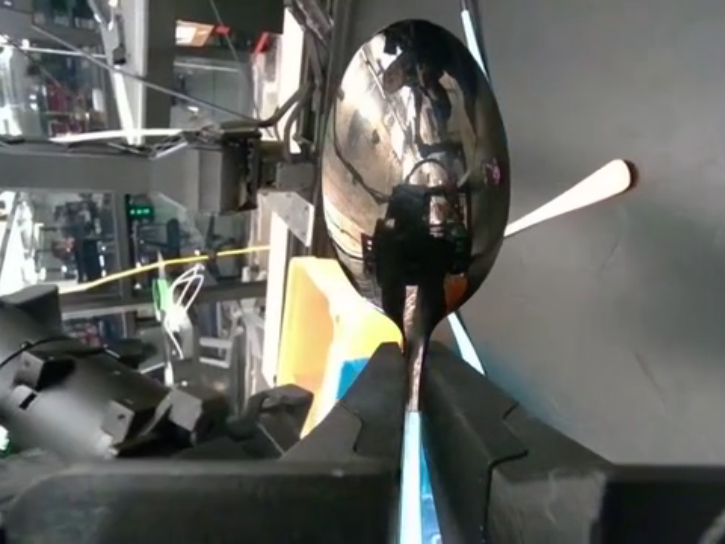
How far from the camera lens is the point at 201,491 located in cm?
3.5

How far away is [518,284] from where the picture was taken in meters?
0.319

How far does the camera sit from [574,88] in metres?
0.271

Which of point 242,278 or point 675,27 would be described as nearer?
point 675,27

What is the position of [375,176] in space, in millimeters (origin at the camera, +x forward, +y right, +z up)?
(100, 3, 20)

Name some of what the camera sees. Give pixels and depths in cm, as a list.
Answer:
- bowl (414, 336): 10.4 cm
- silver spoon (414, 166): 9.7 cm

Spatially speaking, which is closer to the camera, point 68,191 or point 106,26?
point 68,191

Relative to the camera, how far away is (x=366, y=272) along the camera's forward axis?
10.4 centimetres

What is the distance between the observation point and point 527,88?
0.298 m

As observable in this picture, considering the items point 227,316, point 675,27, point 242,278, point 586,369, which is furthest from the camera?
point 227,316

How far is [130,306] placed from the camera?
3.175 meters

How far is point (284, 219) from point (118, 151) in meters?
0.228

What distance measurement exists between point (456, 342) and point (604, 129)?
18.6cm

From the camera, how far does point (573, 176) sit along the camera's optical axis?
277 mm

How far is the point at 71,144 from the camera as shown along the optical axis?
1.360ft

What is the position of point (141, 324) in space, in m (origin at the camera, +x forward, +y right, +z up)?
(3.230, -1.468, -0.346)

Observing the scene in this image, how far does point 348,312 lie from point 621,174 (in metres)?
0.241

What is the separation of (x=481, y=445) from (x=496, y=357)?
0.964 feet
